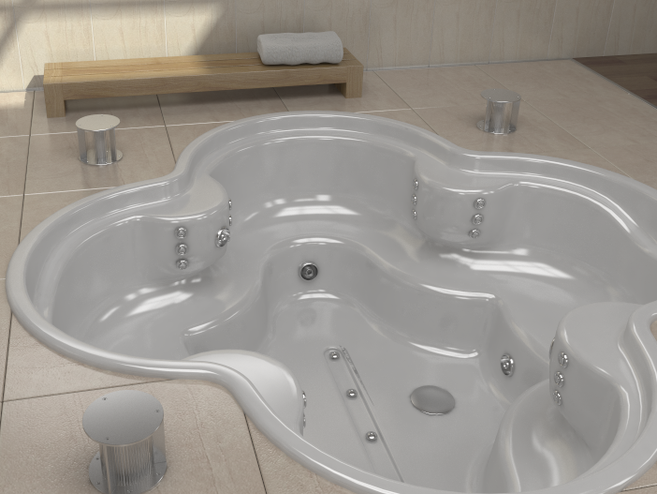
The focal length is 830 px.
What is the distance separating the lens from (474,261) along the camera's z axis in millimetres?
3053

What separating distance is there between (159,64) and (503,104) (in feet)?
4.52

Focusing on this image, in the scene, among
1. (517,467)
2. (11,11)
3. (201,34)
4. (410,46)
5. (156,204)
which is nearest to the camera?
(517,467)

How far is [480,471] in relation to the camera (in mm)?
2525

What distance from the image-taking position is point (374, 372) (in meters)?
2.92

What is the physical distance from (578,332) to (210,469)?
1.04 m

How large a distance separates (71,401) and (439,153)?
173cm

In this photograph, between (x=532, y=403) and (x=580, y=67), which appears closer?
(x=532, y=403)

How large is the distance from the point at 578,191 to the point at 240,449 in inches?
67.0

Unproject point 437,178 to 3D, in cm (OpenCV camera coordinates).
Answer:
(38, -24, 292)

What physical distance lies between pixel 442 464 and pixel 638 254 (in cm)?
93

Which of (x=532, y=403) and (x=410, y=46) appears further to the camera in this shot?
(x=410, y=46)

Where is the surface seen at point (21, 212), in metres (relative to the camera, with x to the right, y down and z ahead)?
(-0.94, -0.10, 2.48)

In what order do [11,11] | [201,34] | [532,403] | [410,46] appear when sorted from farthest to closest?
1. [410,46]
2. [201,34]
3. [11,11]
4. [532,403]

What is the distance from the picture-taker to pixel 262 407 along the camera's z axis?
1.75 meters

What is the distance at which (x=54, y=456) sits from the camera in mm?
1627

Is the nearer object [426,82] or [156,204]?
[156,204]

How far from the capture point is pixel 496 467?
2.31 m

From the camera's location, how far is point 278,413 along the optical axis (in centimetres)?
184

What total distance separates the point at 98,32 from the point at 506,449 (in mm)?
2296

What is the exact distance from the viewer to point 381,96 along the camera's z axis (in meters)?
3.50

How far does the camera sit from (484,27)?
12.6 ft

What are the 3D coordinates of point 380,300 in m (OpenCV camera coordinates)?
(0.19, 0.20, 3.13)
